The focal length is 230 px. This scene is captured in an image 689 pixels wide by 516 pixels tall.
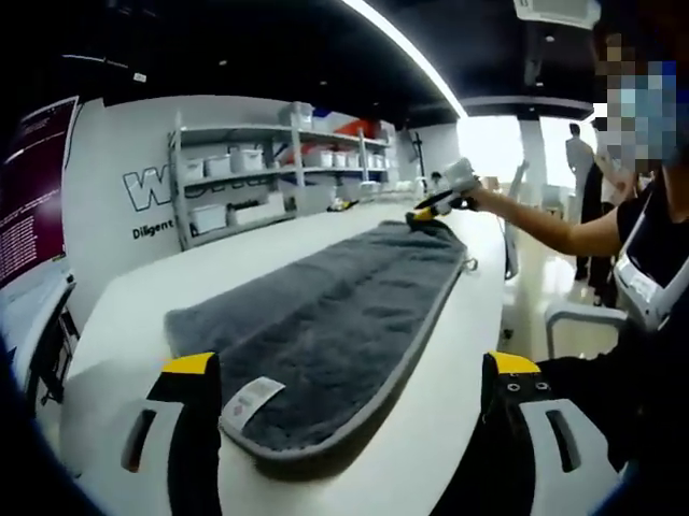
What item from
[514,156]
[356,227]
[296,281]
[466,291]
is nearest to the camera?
[466,291]

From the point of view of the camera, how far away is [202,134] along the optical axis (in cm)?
185.4

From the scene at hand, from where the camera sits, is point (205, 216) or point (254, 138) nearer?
point (205, 216)

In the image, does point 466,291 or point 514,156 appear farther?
point 514,156

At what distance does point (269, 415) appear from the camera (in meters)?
0.125

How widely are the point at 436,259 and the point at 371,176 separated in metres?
4.945

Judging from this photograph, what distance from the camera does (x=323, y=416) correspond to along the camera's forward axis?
0.410 feet

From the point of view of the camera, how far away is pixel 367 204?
5.445 ft

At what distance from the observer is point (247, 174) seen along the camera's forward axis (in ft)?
7.071

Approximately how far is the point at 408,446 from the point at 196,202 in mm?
2947

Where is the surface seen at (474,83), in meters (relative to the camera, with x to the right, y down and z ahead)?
(2.766, -3.875, 3.369)

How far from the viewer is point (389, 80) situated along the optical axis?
11.085ft

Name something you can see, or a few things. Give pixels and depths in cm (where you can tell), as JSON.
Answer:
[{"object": "white table", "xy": [140, 290]}, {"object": "white label", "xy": [250, 403], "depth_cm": 13.3}, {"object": "dark grey towel", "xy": [334, 312], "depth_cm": 27.0}, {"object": "white chair", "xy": [581, 317]}, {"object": "person", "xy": [646, 247]}]

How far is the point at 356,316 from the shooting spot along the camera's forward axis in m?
0.254

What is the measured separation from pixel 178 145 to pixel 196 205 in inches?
35.95

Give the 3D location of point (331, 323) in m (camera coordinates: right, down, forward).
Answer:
(-0.020, 0.073, 0.247)

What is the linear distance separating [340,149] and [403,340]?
462.8 centimetres

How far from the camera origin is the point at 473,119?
4793 millimetres
